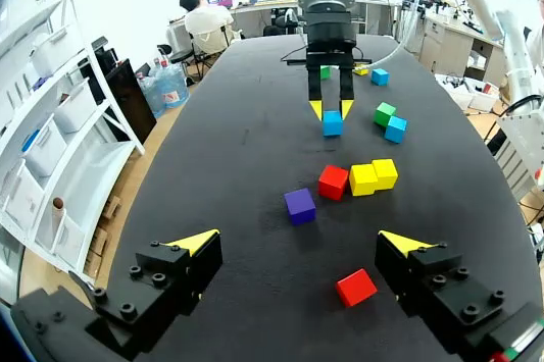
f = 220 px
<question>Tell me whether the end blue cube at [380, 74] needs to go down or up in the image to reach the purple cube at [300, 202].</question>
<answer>down</answer>
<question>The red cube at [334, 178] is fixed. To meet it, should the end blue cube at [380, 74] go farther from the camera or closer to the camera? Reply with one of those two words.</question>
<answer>closer</answer>
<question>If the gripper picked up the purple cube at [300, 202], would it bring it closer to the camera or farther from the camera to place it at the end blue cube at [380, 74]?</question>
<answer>farther</answer>
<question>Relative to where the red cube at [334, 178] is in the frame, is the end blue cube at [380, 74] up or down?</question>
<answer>up</answer>
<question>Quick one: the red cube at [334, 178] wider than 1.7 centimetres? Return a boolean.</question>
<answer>true</answer>
